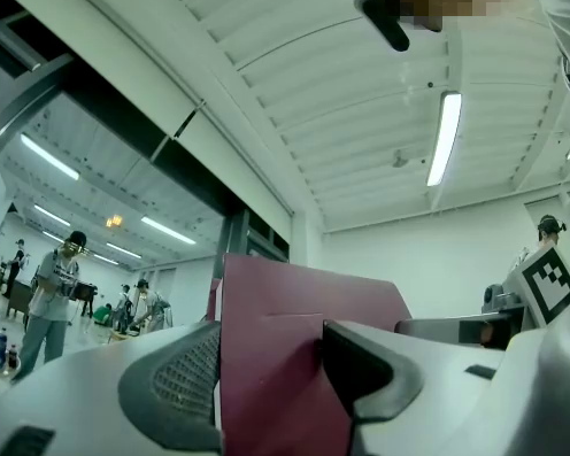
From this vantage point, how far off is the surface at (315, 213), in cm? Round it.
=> Somewhere near 285 cm.
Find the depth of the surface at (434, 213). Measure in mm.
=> The surface at (434, 213) sits about 2620 mm away.
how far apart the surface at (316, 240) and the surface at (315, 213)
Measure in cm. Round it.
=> About 46 cm, straight-line.
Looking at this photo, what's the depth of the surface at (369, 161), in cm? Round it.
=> Estimated at 207 cm.
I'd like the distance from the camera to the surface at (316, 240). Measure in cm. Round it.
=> It's 273 cm away.
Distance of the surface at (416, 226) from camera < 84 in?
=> no
